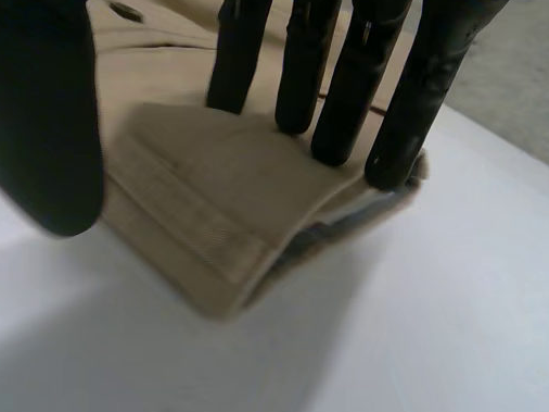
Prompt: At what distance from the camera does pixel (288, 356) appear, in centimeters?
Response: ~12.6 centimeters.

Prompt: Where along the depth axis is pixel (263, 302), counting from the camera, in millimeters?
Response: ~138 millimeters.

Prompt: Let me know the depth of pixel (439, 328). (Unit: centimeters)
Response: ~16.4 centimeters.

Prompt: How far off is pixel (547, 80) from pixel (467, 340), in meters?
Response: ~0.473 meters.

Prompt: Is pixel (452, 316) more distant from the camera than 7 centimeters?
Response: Yes.

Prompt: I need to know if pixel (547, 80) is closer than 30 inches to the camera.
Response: Yes.

